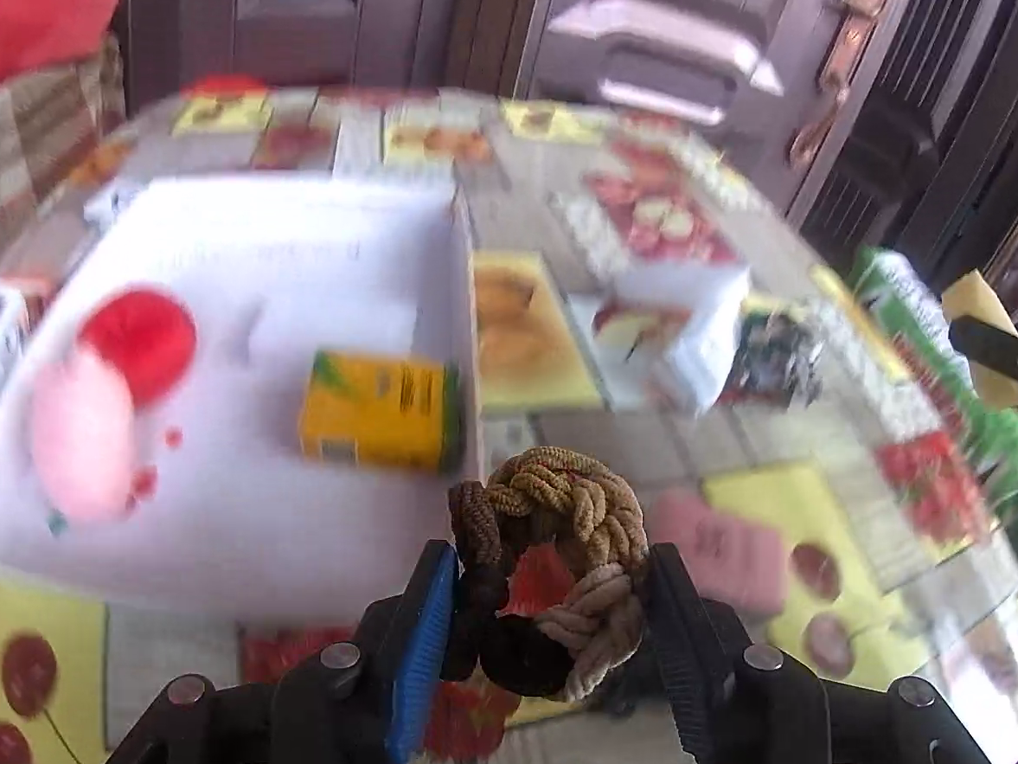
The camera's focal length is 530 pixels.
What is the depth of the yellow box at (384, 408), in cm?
25.6
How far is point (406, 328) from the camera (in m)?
0.29
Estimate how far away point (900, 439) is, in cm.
36.8
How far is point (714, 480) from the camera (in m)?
0.30
